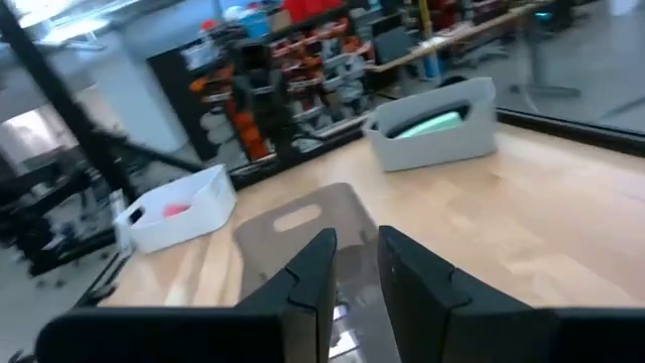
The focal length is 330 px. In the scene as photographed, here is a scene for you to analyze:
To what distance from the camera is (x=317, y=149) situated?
0.621 meters

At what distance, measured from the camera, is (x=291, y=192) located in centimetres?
51.5

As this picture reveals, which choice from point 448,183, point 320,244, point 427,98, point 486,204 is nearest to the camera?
point 320,244

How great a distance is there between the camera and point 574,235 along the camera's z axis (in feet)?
0.847

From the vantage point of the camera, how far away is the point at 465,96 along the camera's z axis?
0.473m

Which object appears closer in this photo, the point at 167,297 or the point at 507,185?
the point at 507,185

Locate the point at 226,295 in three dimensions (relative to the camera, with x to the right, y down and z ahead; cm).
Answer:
(-10.6, 12.2, 35.3)

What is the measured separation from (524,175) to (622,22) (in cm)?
385.8

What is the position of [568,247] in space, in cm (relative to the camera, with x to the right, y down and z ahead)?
(19.0, 4.9, 25.1)

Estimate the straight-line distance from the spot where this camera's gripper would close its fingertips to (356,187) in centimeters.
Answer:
35.0

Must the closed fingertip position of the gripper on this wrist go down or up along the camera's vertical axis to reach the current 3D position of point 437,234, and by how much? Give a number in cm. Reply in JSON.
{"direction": "down", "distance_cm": 3.1}

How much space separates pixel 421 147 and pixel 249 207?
0.280 metres

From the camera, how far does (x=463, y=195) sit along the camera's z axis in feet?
1.163

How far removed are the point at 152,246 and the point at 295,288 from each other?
0.527 meters

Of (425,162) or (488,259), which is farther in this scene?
(425,162)

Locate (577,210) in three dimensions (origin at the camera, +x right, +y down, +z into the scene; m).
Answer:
(0.218, 0.023, 0.277)

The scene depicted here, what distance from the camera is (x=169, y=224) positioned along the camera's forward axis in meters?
0.494

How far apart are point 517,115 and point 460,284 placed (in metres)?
0.453

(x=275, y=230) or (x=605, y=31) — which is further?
(x=605, y=31)

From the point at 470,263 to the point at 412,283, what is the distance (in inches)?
8.98

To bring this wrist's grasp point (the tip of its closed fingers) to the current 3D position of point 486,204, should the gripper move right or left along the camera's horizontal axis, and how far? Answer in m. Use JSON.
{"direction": "right", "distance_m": 0.153}

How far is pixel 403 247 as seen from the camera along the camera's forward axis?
0.285 feet

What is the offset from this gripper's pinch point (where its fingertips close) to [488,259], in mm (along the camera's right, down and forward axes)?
(126, 45, 160)

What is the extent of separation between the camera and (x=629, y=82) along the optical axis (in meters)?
2.009

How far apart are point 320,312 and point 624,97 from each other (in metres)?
2.574

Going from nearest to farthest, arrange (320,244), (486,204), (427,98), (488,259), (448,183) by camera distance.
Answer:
(320,244)
(488,259)
(486,204)
(448,183)
(427,98)

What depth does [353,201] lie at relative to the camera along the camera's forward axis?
42.8 cm
